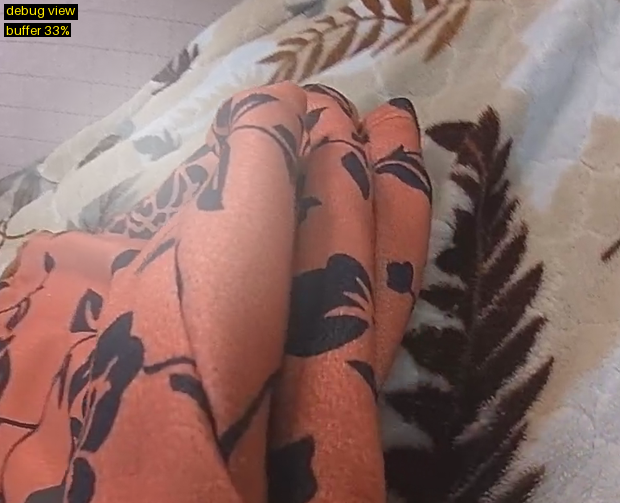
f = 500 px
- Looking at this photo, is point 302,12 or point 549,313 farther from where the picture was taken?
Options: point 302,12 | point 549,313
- point 302,12
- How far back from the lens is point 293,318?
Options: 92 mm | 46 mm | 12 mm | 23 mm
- 92 mm
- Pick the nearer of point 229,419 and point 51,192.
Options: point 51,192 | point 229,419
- point 229,419
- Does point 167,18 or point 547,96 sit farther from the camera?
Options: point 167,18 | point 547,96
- point 167,18
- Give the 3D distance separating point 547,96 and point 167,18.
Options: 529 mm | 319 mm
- 319 mm
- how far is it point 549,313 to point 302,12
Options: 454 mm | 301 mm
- 301 mm
